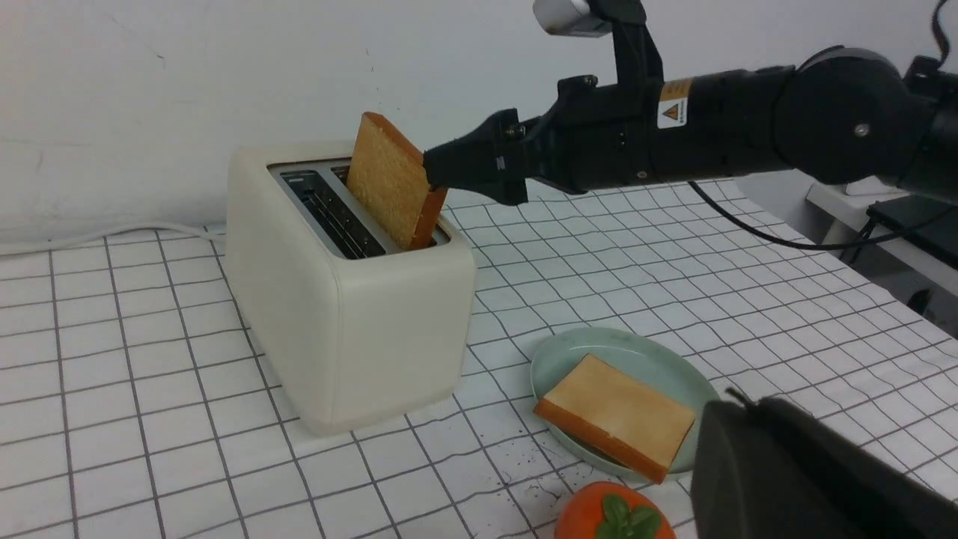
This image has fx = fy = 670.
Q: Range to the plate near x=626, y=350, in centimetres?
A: approximately 70.2 cm
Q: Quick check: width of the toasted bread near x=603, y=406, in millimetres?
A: approximately 112 mm
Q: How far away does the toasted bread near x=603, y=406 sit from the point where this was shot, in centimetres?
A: approximately 57.9 cm
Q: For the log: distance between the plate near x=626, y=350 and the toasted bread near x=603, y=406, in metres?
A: approximately 0.136 m
